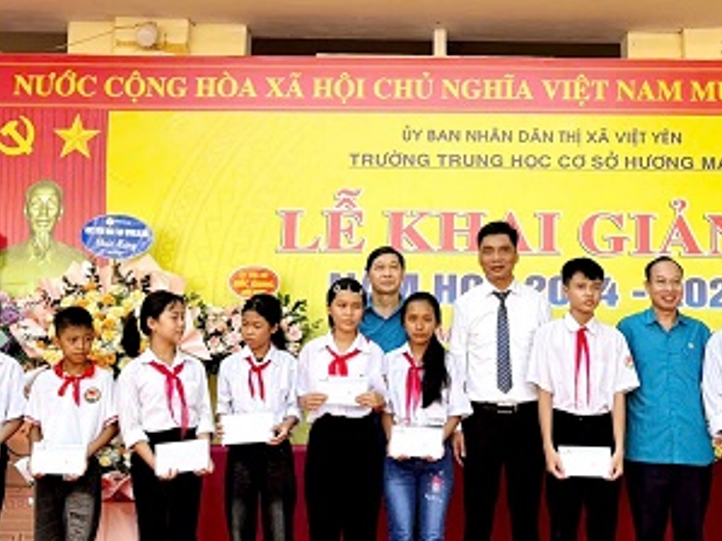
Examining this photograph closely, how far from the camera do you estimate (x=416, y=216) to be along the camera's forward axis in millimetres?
5232

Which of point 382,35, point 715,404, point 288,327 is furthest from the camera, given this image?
point 382,35

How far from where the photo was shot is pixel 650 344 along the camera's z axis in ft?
10.7

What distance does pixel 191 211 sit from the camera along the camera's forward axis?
533cm

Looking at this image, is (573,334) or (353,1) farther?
(353,1)

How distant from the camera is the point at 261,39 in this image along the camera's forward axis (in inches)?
247

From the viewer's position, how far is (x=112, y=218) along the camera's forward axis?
17.3 feet

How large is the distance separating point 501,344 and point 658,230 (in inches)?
86.6

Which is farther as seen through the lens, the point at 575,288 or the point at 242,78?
the point at 242,78

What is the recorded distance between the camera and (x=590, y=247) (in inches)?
203

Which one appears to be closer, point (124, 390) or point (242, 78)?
point (124, 390)

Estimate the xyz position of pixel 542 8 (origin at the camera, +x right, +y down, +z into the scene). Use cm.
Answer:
(100, -144, 530)

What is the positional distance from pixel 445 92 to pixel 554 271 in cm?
114

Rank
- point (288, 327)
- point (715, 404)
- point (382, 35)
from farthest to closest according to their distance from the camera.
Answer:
point (382, 35) > point (288, 327) > point (715, 404)

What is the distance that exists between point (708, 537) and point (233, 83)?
3.36 metres

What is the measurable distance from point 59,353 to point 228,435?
1690mm

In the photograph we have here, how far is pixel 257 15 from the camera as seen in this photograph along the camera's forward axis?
5.57m

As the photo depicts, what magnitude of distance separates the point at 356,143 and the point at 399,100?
0.34 metres

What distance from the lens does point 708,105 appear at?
204 inches

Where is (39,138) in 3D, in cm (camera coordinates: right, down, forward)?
(-173, -71, 543)

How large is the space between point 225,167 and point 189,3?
3.07 ft

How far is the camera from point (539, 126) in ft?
17.2

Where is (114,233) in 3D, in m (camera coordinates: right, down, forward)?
(-1.29, -0.20, 5.25)
